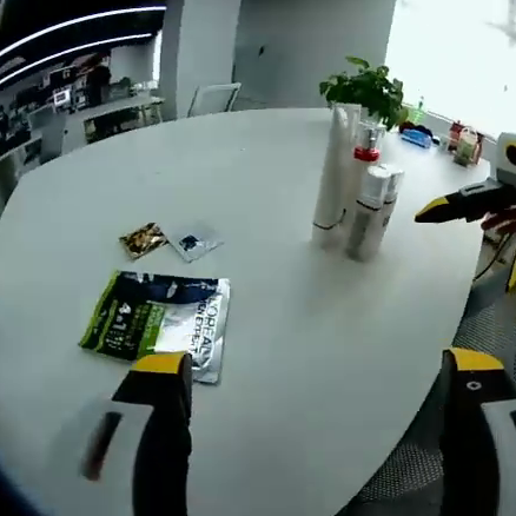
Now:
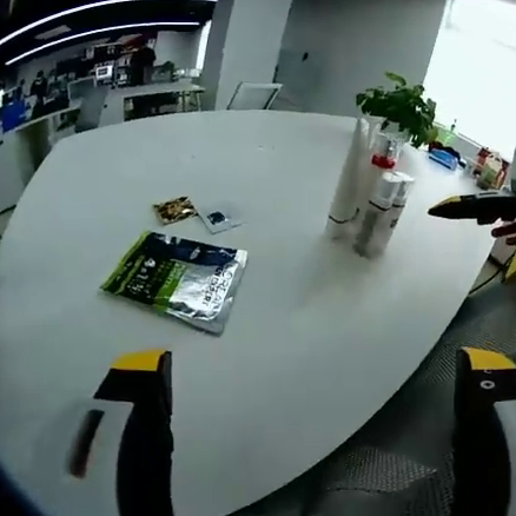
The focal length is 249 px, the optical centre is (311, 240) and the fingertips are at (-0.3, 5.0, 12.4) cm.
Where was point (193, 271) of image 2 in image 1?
[173, 312]
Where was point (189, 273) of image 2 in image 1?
[169, 316]
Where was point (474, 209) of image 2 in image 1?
[461, 207]
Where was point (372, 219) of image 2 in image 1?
[364, 221]
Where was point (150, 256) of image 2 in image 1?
[123, 300]
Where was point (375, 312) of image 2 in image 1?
[379, 323]
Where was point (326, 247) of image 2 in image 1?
[316, 257]
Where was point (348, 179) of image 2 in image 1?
[330, 180]
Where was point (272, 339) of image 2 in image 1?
[276, 378]
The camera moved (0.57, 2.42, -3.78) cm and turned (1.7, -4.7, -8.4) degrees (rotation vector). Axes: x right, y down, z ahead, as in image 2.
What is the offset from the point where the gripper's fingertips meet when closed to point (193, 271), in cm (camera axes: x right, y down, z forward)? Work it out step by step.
In image 1: (173, 312)
Lens distortion: too large to triangulate
Depth ≈ 26.5 cm
Right of the camera ≈ -13.6 cm
Down from the camera ≈ 3.5 cm
Offset = (right, down, depth) - fingertips = (-13.6, 3.5, 26.5) - (-0.3, 5.0, 12.4) = (-13.3, -1.5, 14.1) cm
If I closed now, would that point be between the fingertips? no
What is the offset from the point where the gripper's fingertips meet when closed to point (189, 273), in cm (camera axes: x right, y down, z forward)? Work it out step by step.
In image 1: (169, 316)
Lens distortion: too large to triangulate
Depth ≈ 26.0 cm
Right of the camera ≈ -14.0 cm
Down from the camera ≈ 3.8 cm
Offset = (right, down, depth) - fingertips = (-14.0, 3.8, 26.0) - (-0.3, 5.0, 12.4) = (-13.7, -1.2, 13.6) cm
If I closed now, would that point be between the fingertips? no
